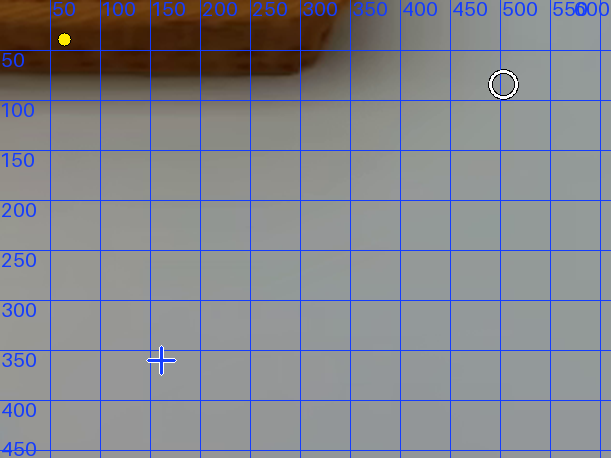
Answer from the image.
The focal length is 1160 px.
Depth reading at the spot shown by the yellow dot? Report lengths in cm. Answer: 51.2 cm
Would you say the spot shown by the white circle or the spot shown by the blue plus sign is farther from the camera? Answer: the spot shown by the white circle
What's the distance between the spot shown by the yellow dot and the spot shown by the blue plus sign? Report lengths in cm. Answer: 15.4 cm
